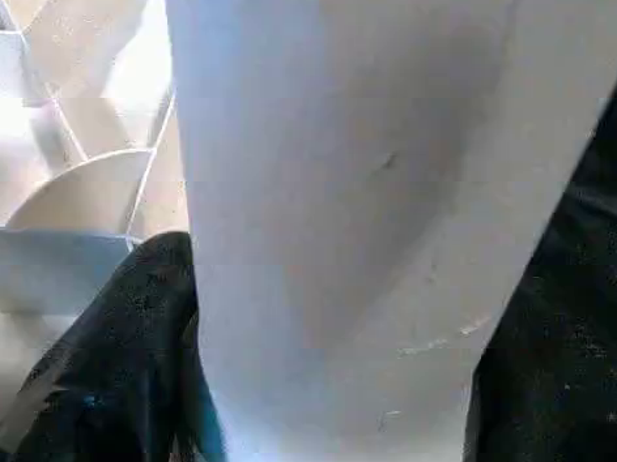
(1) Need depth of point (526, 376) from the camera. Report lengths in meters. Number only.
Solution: 0.070
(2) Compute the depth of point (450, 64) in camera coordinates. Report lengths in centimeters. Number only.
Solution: 4.1
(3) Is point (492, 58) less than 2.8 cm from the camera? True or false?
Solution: False
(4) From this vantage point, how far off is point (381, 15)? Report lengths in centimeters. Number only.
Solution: 3.9
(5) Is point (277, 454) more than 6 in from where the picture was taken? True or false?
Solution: False
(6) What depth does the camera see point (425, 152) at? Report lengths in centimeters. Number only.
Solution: 4.5
